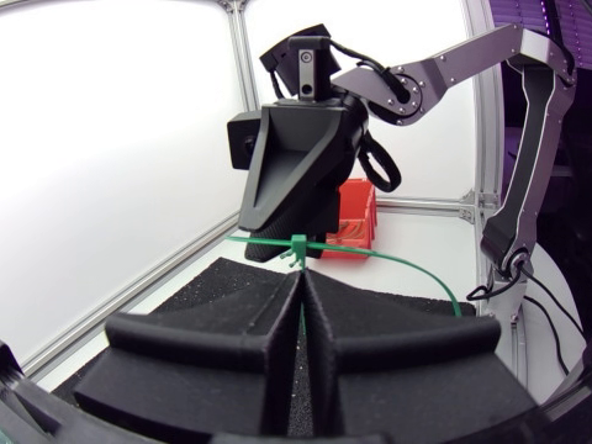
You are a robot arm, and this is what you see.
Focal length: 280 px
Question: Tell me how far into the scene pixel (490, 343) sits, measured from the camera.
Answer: 4 cm.

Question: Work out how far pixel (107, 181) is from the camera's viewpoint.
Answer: 53 cm.

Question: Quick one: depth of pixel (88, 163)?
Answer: 48 cm.

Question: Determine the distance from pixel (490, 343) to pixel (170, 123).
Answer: 77 cm.

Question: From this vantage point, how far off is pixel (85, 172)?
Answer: 48 cm.

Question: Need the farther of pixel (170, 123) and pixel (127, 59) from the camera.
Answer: Pixel (170, 123).

